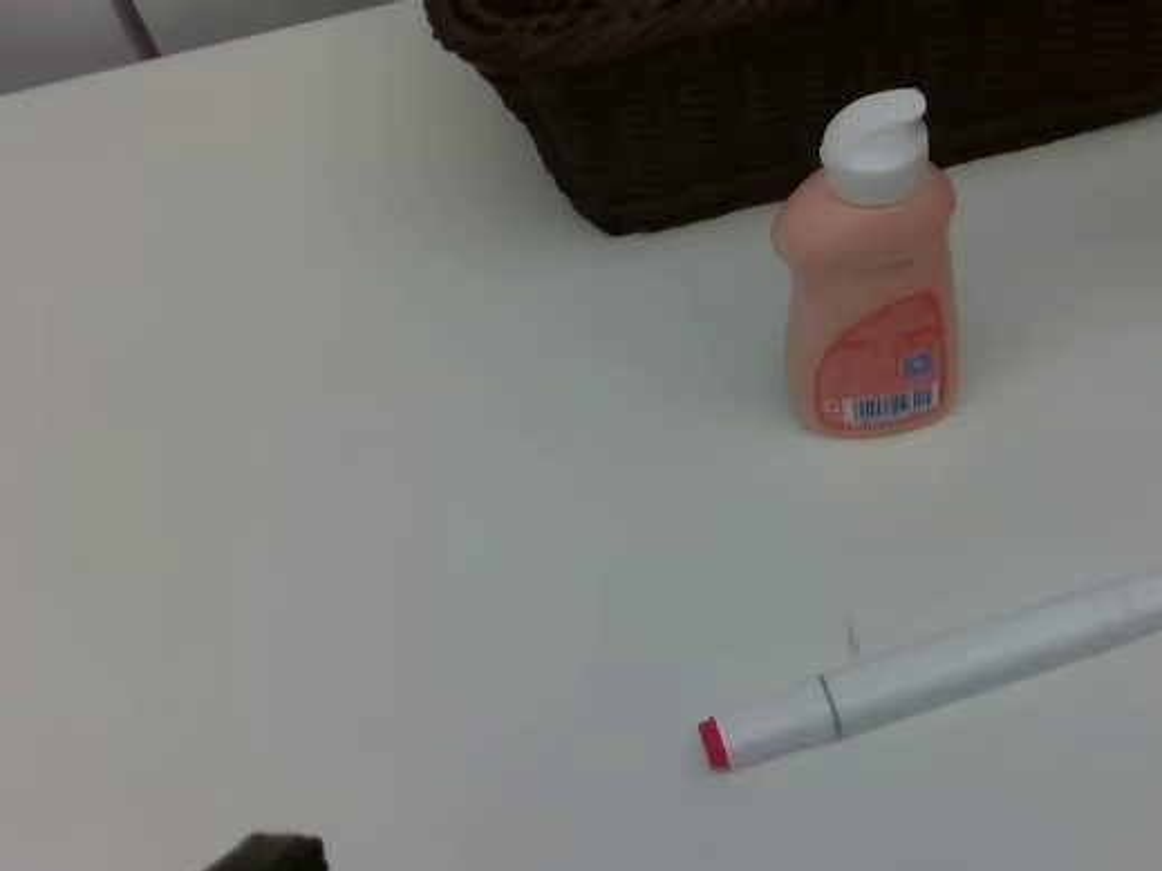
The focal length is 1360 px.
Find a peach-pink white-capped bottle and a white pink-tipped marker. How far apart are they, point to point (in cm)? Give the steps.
Peach-pink white-capped bottle: at (872, 294), depth ~ 39.6 cm
White pink-tipped marker: at (963, 659), depth ~ 38.5 cm
Difference across the image ~ 10.8 cm
Depth difference = 39.6 - 38.5 = 1.1 cm
Distance = sqrt(difference across the image**2 + depth difference**2) = sqrt(10.8**2 + 1.1**2) = 10.9 cm
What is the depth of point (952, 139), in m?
0.508
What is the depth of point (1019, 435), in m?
0.443
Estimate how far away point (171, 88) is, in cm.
58.4
